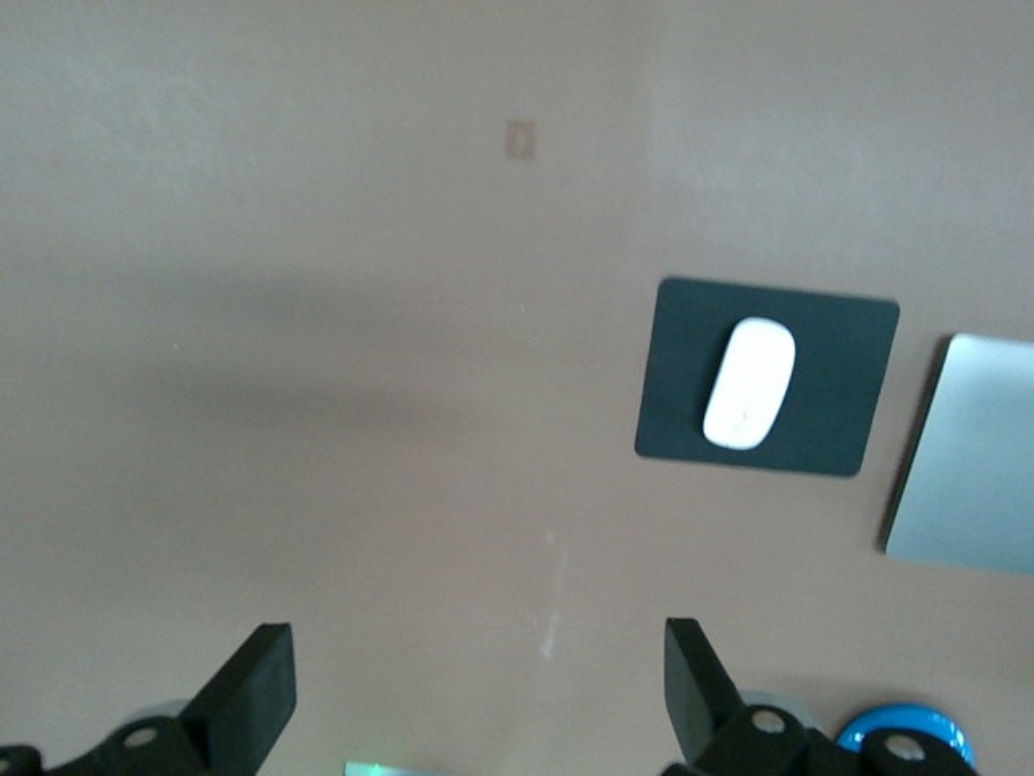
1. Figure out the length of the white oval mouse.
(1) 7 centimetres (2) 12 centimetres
2
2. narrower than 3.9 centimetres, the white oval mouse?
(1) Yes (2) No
2
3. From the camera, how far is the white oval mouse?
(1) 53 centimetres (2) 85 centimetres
1
